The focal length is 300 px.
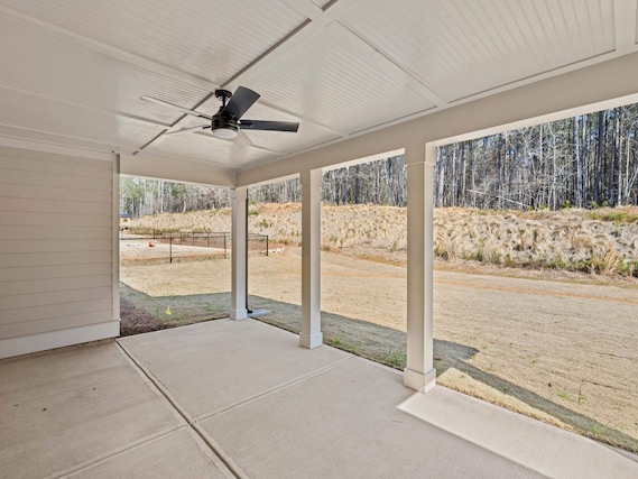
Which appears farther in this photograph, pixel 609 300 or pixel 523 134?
pixel 523 134

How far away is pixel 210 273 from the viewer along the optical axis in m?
9.42

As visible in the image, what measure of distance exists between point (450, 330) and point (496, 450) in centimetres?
265

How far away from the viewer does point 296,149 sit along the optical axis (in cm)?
383

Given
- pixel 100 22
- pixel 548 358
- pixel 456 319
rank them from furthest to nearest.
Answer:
1. pixel 456 319
2. pixel 548 358
3. pixel 100 22

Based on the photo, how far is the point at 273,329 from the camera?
460cm

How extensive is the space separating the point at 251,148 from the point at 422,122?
2095mm

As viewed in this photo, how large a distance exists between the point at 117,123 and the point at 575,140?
6476 mm

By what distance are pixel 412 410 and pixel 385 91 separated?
8.17 ft

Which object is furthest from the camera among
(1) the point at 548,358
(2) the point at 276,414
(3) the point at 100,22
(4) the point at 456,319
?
(4) the point at 456,319

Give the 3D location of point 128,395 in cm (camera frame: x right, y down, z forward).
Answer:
(-167, 136, 264)

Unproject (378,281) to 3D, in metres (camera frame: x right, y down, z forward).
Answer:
(1.51, 1.05, 7.58)

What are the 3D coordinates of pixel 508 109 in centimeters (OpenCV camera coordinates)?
(139, -95, 218)

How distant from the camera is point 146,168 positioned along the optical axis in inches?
170

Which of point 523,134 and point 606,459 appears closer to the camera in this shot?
point 606,459

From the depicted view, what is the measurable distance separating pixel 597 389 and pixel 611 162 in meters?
3.41

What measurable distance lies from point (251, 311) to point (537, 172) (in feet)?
18.7

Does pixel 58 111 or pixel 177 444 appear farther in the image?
pixel 58 111

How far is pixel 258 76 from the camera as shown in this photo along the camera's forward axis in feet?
6.62

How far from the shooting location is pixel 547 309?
4.27 meters

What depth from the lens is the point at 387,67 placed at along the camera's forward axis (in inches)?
74.7

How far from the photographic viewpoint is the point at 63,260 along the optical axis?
12.5 ft

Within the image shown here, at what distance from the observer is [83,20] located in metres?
1.47
